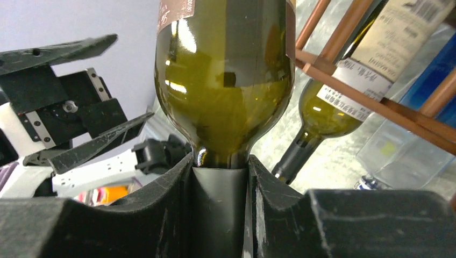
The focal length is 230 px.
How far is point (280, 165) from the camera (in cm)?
29.7
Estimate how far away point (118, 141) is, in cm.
28.8
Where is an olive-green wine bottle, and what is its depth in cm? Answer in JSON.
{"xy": [225, 66], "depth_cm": 9.5}
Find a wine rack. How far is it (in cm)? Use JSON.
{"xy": [417, 121], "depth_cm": 19.9}
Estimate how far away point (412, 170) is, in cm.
32.1
